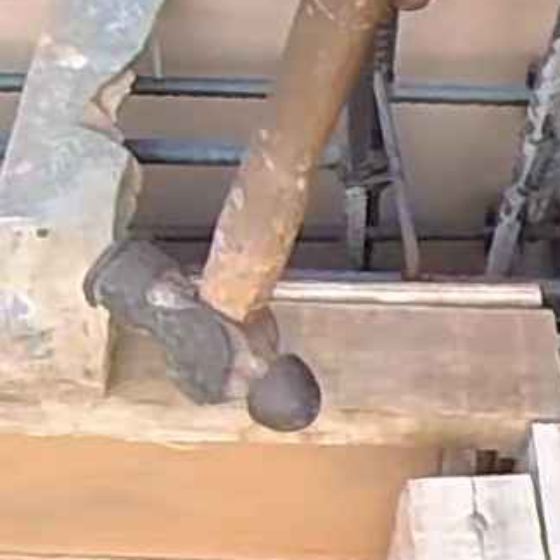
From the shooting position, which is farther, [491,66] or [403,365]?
[491,66]

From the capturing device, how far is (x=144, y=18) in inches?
21.87

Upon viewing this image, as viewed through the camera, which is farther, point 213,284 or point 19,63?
point 19,63

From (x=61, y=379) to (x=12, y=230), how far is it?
0.078 metres

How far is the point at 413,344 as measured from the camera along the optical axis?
0.492 m

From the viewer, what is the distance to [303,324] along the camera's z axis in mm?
497

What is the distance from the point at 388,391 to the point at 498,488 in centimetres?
6.3

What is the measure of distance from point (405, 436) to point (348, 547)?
316mm

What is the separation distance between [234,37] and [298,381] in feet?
1.028

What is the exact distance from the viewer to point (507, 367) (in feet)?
1.594

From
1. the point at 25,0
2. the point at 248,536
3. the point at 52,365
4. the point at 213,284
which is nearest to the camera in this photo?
the point at 213,284

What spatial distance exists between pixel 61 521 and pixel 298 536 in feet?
0.549

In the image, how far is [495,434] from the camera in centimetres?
48.7

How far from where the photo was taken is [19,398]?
484 millimetres

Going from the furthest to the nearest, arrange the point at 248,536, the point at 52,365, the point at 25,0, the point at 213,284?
the point at 248,536
the point at 25,0
the point at 52,365
the point at 213,284

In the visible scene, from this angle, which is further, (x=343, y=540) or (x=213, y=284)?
(x=343, y=540)

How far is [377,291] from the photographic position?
1.668 ft

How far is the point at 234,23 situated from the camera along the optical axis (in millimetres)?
639

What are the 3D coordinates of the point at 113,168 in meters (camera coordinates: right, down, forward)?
(-0.080, -0.054, 0.516)

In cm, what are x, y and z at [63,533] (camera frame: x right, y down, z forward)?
(-15.8, 18.4, 80.8)

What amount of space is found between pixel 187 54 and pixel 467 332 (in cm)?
27.2

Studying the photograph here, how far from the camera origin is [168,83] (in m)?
0.609

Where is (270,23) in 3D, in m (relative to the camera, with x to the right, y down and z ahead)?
(-0.006, -0.156, 0.639)
